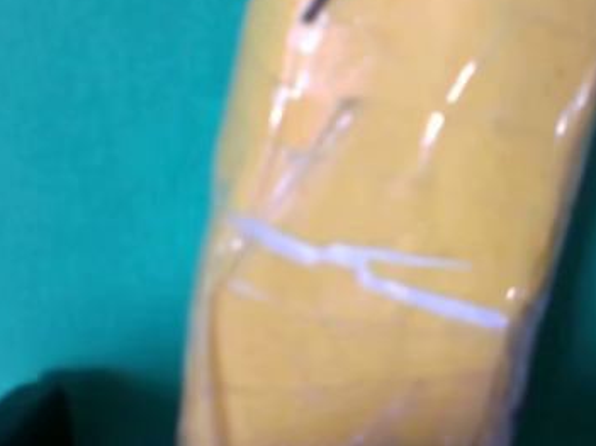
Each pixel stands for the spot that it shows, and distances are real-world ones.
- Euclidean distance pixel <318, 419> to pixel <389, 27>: 3.5 centimeters
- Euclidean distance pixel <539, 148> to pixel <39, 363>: 6.5 centimeters
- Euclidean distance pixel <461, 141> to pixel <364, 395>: 2.4 centimeters
